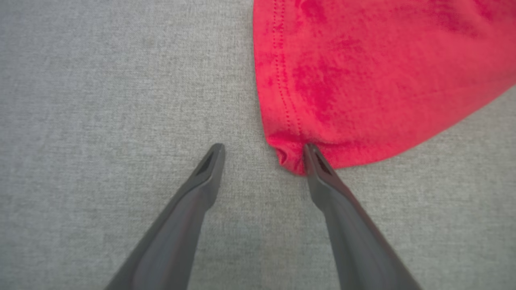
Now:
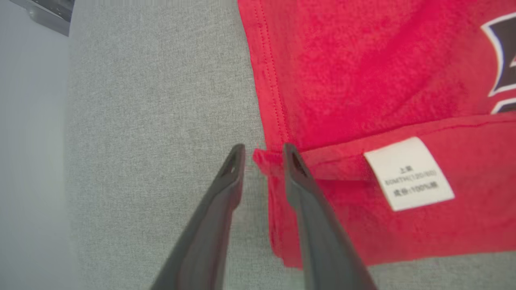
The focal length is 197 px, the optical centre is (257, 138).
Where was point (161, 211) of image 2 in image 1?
[88, 32]
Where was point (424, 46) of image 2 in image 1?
out of view
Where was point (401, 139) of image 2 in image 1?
out of view
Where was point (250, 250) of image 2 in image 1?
[204, 74]
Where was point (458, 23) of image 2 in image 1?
out of view
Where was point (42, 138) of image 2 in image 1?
out of view
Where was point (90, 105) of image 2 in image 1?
out of view
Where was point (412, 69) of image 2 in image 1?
out of view
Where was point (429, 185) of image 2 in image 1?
out of view
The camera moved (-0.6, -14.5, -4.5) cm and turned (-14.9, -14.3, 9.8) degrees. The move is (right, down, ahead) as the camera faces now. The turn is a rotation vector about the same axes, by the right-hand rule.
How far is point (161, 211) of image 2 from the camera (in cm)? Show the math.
Same point in image 1: (88, 32)
Lens distortion: too large to triangulate
Estimated depth ≈ 16.9 cm
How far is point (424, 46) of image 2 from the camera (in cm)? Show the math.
Same point in image 1: out of view, so can't triangulate
Estimated depth ≈ 12.3 cm
